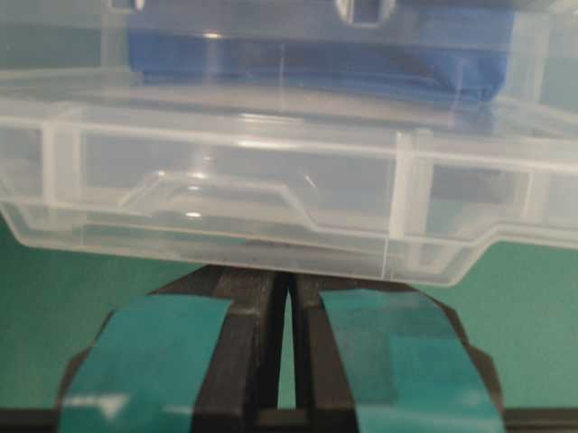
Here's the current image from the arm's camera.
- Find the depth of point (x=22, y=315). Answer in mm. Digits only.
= 315
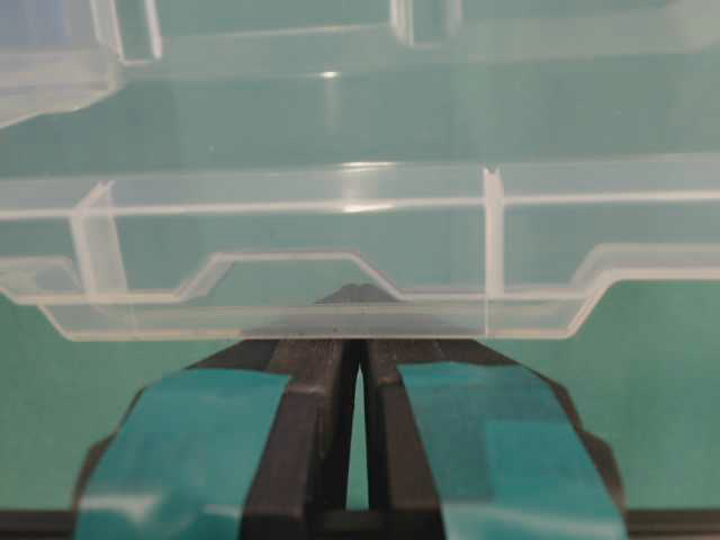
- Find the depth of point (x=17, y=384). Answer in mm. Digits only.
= 354
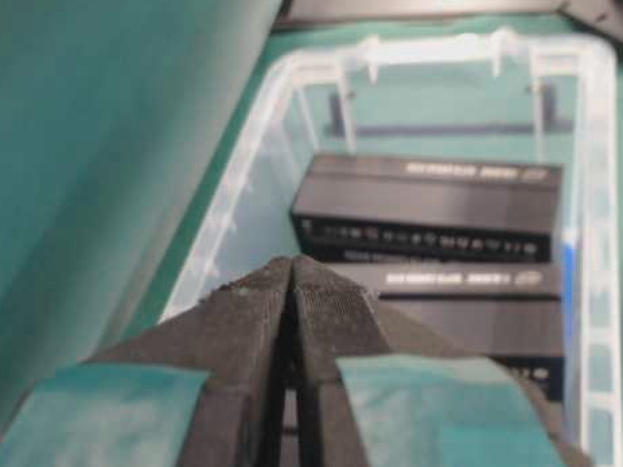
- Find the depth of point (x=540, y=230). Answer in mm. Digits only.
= 425
